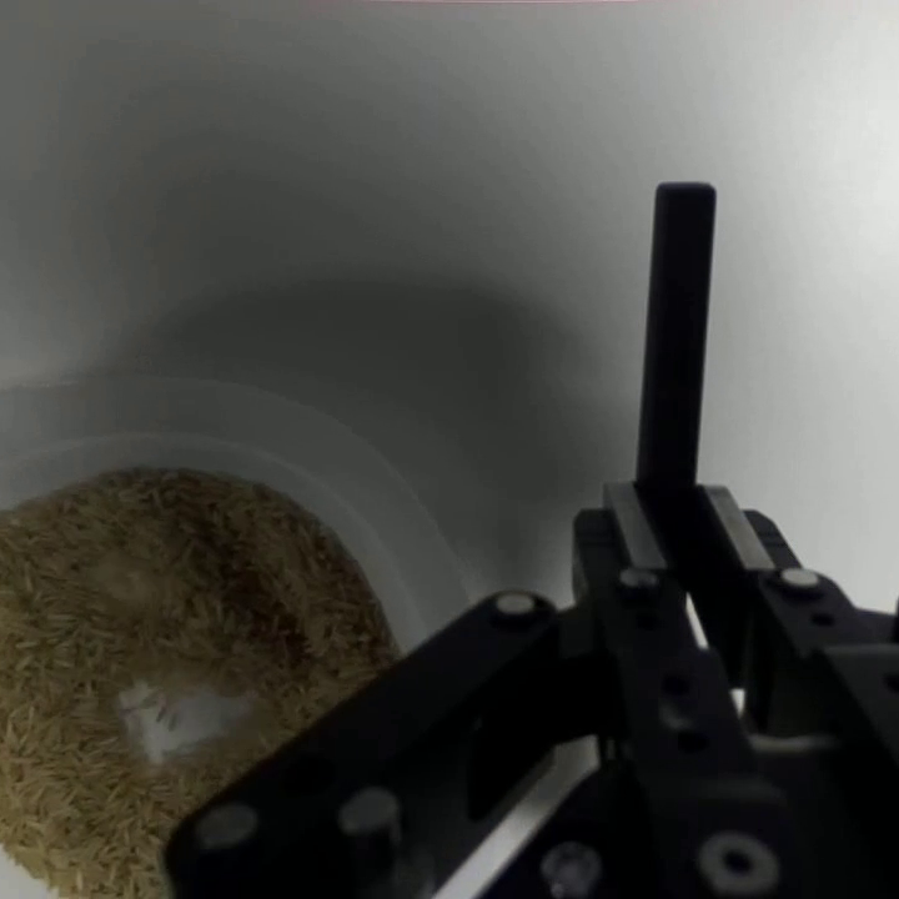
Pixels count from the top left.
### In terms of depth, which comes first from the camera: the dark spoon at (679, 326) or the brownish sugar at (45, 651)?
The dark spoon.

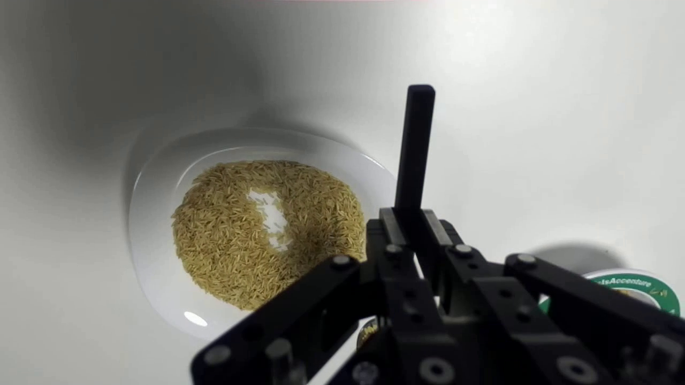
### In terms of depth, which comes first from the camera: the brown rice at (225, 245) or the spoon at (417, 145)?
The spoon.

